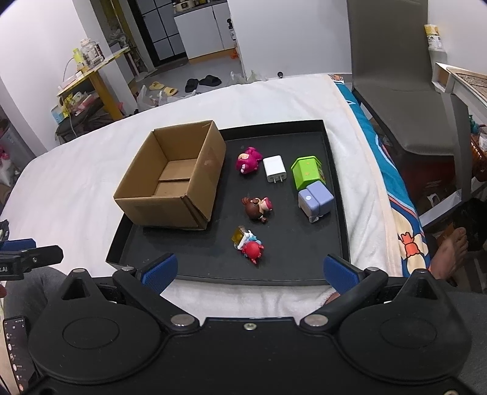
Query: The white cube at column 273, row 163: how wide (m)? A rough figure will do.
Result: 0.04 metres or so.
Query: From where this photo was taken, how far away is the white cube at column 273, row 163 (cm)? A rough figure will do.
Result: It's 43 centimetres away.
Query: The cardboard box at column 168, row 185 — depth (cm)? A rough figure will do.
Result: About 46 centimetres from the camera.
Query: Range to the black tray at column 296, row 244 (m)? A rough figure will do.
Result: It's about 0.34 metres away.
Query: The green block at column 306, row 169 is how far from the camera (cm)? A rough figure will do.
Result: Approximately 37 centimetres.
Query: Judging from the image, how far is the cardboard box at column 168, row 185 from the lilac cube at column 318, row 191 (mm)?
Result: Just about 304 millimetres.
